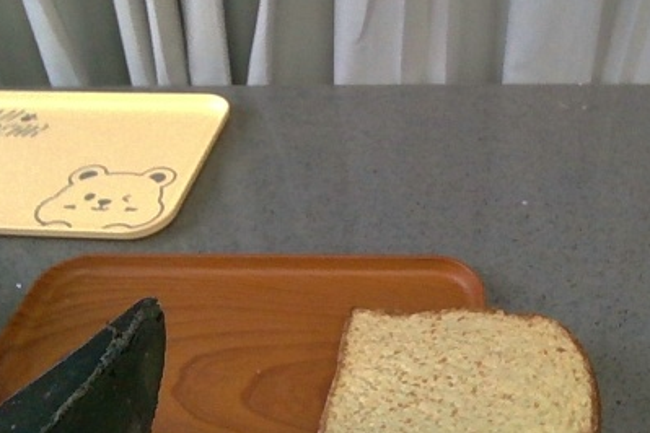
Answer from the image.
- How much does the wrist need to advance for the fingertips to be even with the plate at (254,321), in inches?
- 9.6 in in the pointing direction.
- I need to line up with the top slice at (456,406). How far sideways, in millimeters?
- Approximately 32 mm right.
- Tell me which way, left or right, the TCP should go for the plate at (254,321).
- Left, as far as I can tell.
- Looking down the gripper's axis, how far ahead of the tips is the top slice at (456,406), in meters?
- 0.159 m more.
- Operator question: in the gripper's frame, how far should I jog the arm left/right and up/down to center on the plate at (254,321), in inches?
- It's 3.6 in left and 8.9 in down in the gripper's frame.
